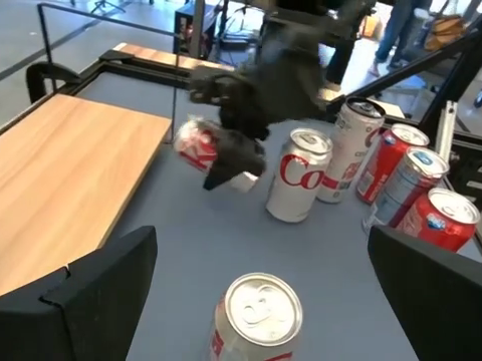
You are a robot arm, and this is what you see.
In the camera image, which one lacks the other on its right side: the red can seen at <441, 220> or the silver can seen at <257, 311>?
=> The red can.
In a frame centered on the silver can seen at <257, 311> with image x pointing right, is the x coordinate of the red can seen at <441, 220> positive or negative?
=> Positive.
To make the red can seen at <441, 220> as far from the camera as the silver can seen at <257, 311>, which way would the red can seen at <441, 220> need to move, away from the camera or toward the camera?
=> Toward the camera.
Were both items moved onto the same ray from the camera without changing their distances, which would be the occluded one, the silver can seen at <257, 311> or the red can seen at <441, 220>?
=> The red can.
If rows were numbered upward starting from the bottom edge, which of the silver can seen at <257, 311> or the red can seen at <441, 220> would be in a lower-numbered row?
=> The silver can.
